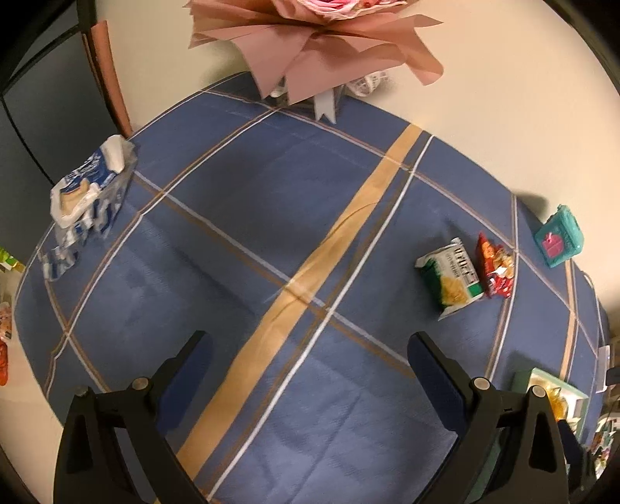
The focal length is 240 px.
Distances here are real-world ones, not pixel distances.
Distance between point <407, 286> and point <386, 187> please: 4.9 inches.
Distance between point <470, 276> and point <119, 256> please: 14.8 inches.
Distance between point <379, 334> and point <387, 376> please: 1.5 inches.
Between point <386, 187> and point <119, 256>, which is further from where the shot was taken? Point <386, 187>.
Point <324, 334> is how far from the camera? 7.7 inches.
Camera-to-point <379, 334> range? 7.8 inches.
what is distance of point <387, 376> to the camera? 7.2 inches.
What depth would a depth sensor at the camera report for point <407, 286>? 8.6 inches.
